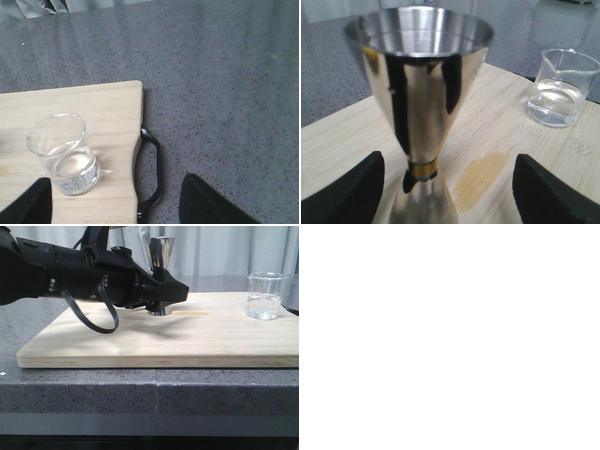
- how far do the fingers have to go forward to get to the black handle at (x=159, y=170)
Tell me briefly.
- 13.1 cm along the approach axis.
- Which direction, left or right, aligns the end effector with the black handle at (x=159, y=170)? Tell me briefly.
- From what I can see, right.
